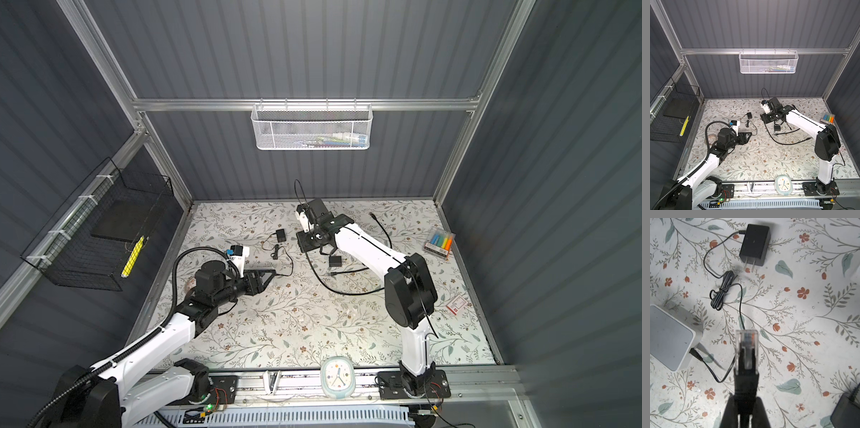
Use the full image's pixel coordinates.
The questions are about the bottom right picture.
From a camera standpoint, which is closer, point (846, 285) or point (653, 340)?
point (846, 285)

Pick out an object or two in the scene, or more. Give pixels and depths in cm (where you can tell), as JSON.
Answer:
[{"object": "black power adapter", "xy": [754, 243], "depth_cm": 23.3}, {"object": "plug", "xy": [746, 346]}, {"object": "smaller switch", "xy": [667, 337], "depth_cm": 25.3}]

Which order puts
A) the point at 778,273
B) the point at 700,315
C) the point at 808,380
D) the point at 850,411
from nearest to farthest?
1. the point at 850,411
2. the point at 808,380
3. the point at 778,273
4. the point at 700,315

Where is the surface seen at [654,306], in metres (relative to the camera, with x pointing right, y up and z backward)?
(-0.170, 0.027, -0.262)

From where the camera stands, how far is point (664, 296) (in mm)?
286

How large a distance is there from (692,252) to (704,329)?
134mm

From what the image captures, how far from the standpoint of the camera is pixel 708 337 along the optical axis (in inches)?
10.33

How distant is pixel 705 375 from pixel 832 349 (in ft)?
0.63

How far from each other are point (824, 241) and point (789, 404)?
0.23m

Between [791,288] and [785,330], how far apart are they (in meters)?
0.06

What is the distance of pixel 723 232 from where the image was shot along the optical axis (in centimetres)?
27.3

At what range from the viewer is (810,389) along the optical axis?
0.23 m

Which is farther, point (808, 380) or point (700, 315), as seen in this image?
point (700, 315)

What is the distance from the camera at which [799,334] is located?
0.23m

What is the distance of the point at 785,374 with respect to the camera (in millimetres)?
235

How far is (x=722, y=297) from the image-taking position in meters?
0.25

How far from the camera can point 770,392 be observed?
0.24 metres

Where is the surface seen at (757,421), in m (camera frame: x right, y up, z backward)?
(0.001, -0.042, -0.076)
